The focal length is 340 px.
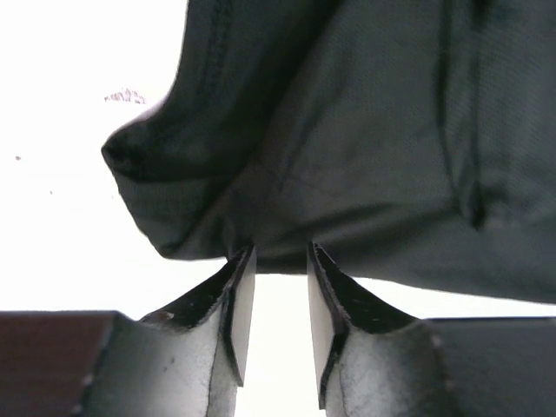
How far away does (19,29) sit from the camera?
0.099m

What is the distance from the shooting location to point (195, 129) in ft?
0.389

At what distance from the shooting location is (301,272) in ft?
0.553

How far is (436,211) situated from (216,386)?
4.78 inches

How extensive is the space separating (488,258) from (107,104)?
0.601 ft

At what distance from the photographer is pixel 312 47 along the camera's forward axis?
108mm

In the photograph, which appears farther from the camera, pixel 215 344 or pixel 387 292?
pixel 387 292

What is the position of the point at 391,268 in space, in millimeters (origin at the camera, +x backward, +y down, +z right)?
(-166, 29, 53)

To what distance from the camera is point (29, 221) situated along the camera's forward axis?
0.138 m

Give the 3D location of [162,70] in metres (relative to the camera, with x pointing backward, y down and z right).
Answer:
(-0.111, -0.046, -0.040)

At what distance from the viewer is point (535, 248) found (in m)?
0.172

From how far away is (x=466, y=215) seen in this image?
5.98 inches

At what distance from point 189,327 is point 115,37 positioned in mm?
91

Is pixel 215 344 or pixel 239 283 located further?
pixel 239 283

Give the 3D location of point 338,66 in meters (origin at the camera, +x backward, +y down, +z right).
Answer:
(-0.110, -0.047, 0.018)

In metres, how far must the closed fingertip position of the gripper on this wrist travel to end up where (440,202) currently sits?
0.075

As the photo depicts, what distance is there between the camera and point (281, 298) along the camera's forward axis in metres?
0.188

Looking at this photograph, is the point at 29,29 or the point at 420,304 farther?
the point at 420,304

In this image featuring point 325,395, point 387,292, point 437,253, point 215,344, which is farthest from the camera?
point 387,292

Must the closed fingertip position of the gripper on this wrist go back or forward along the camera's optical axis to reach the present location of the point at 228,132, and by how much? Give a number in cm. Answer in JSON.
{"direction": "back", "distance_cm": 2.7}

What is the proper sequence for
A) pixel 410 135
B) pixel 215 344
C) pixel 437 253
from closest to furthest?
pixel 215 344 → pixel 410 135 → pixel 437 253

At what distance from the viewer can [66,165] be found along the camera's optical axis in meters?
0.126

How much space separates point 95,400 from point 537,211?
0.570 ft

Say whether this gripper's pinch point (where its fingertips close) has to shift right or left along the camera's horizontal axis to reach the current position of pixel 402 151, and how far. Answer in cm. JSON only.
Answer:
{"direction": "right", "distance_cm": 4.8}

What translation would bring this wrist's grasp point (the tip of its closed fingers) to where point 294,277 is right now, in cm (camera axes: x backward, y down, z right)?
(-2.9, 1.7, 0.8)

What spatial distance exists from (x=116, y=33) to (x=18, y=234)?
0.096 metres

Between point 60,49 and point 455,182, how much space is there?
15.2cm
